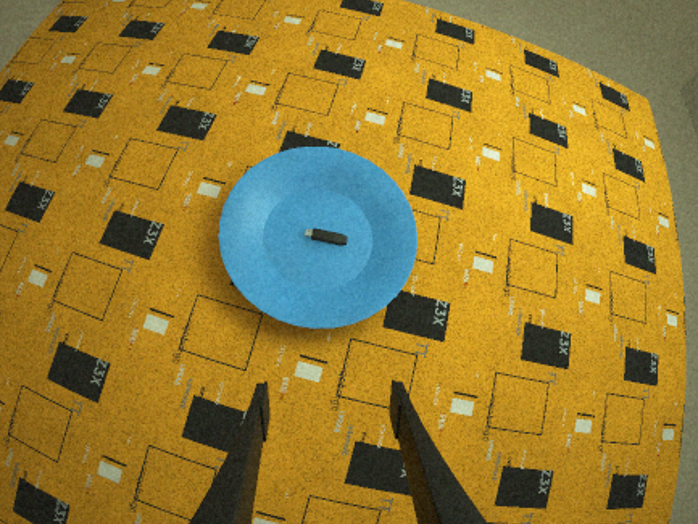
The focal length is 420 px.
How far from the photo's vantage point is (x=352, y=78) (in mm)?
513

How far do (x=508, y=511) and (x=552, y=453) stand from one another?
0.249ft

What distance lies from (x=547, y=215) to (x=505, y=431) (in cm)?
26.0

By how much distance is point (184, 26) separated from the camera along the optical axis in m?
0.516

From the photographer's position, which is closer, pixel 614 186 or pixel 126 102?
pixel 126 102

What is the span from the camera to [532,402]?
0.397 m

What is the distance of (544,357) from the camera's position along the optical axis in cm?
41.6

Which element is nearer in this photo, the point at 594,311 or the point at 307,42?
the point at 594,311

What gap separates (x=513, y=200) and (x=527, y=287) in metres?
0.108

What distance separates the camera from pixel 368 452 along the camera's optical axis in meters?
0.361

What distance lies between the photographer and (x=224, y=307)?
38.9 centimetres

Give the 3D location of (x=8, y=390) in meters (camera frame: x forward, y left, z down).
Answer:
(0.320, 0.344, 0.137)

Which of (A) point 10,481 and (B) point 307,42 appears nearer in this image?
(A) point 10,481

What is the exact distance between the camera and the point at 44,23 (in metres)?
0.497

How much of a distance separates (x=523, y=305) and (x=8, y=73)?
2.569 ft

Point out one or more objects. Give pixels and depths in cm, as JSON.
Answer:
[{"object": "plug", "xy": [326, 236], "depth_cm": 41.8}, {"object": "plate", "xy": [313, 266], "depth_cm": 41.2}]

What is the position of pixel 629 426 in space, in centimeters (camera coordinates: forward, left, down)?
(39.9, -33.1, 19.6)

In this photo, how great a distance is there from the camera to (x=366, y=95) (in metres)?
0.505
